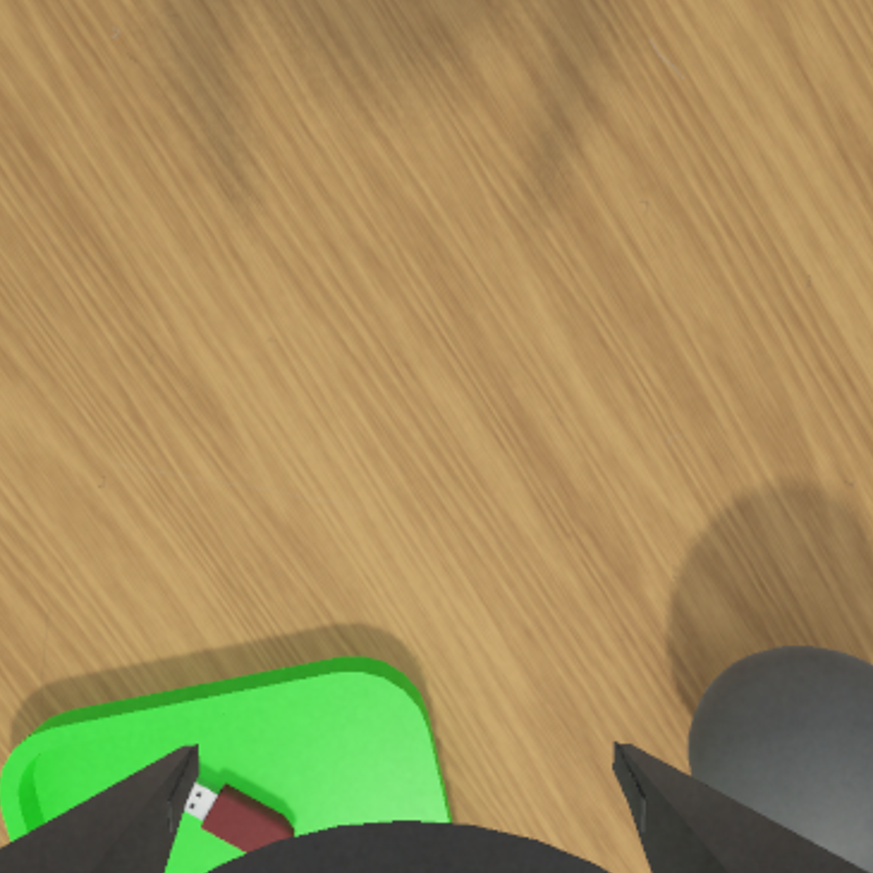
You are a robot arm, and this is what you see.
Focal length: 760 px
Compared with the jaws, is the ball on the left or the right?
right
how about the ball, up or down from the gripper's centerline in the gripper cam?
down
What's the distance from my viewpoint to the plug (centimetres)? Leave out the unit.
27.3
